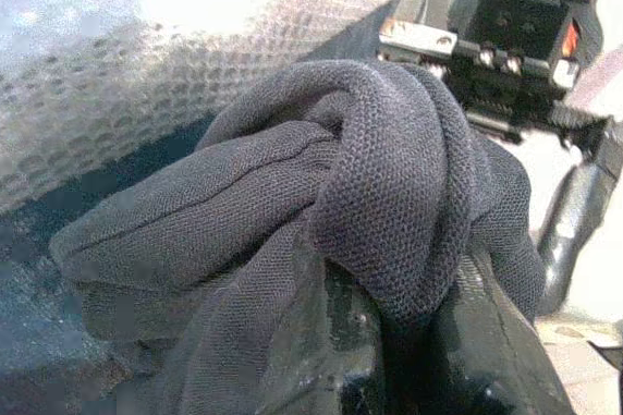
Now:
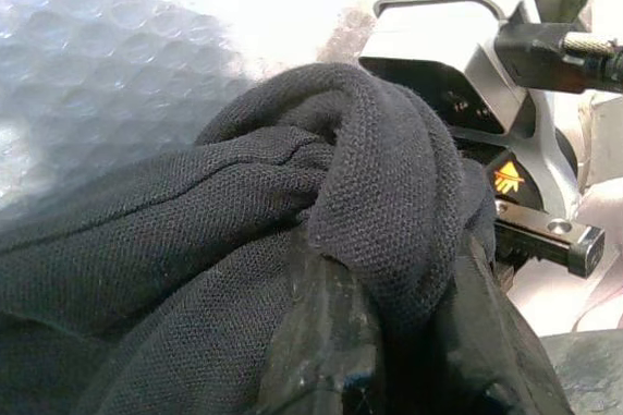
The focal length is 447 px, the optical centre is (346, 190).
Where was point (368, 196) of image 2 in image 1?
moved
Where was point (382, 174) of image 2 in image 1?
moved
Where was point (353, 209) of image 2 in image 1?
moved
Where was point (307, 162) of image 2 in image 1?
moved
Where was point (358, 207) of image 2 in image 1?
moved
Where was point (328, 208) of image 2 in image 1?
on the gripper
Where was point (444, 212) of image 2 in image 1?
on the gripper
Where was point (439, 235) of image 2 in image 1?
on the gripper
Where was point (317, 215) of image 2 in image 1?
on the gripper
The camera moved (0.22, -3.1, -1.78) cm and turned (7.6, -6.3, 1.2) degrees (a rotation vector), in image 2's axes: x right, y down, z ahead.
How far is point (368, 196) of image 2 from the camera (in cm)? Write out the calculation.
Same point in image 1: it moved, so can't triangulate
Estimated depth ≈ 6.4 cm
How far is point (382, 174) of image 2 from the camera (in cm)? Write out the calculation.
Same point in image 1: it moved, so can't triangulate
Estimated depth ≈ 6.6 cm
